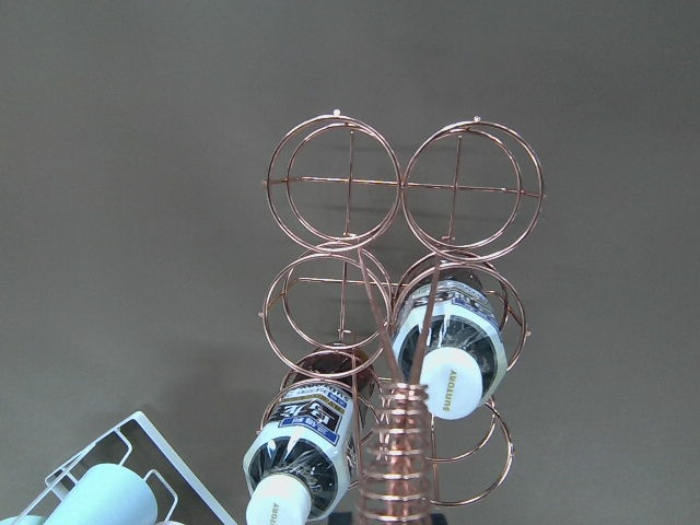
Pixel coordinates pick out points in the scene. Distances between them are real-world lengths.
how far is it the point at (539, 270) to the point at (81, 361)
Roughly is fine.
46 cm
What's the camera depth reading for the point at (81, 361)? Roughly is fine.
52 cm
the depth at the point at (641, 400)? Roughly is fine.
50 cm
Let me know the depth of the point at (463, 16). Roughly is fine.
44 cm
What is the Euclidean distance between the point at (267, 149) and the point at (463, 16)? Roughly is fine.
21 cm
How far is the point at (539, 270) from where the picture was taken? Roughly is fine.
48 cm
